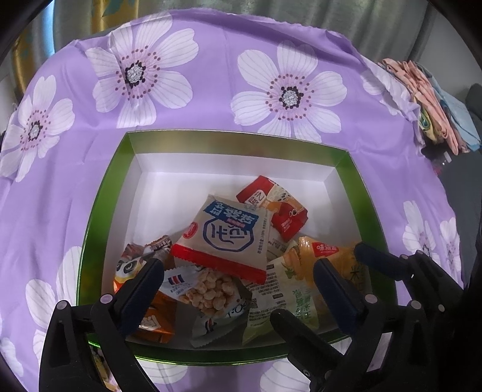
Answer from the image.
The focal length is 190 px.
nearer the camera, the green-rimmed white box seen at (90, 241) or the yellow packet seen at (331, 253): The green-rimmed white box.
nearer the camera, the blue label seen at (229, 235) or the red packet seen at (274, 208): The blue label.
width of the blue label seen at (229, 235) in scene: 4.0 cm.
